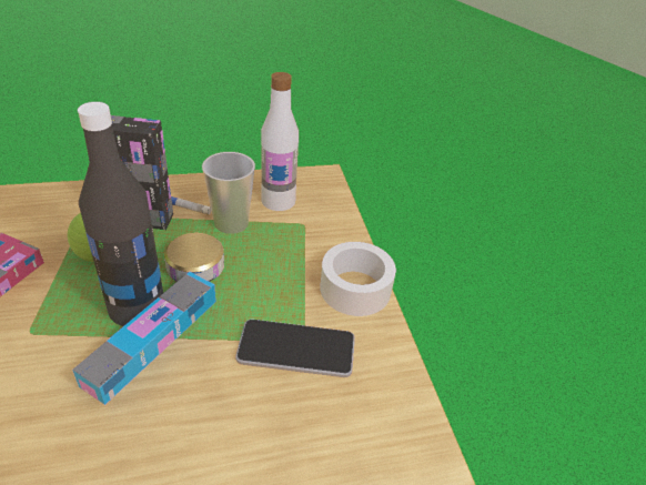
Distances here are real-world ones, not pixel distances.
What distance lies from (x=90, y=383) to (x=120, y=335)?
0.07m

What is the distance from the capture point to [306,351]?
2.367 feet

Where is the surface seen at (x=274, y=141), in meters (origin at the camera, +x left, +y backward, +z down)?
(0.075, -0.863, -0.158)

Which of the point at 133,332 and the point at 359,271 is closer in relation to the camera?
the point at 133,332

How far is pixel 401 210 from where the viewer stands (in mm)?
2265

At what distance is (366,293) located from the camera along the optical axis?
755 mm

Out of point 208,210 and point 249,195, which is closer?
point 249,195

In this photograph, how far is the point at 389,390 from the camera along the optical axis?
69.6cm

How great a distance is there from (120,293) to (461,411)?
1165mm

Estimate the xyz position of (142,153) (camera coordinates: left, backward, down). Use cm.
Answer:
(26.0, -80.0, -12.8)

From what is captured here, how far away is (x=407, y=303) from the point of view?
6.148 feet

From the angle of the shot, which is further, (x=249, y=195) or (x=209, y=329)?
(x=249, y=195)

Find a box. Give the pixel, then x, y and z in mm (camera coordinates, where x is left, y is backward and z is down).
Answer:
(2, 264), at (444, -770, 31)

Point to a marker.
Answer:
(191,205)

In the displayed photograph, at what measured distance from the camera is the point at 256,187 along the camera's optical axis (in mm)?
1001

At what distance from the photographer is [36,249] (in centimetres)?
79.8

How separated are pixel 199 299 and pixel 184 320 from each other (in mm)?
33

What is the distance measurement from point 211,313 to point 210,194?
0.19m

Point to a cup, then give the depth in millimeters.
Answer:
[229, 192], 832 millimeters

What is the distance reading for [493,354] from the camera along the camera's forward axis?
5.692 feet

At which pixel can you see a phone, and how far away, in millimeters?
[296,347], 724 millimeters
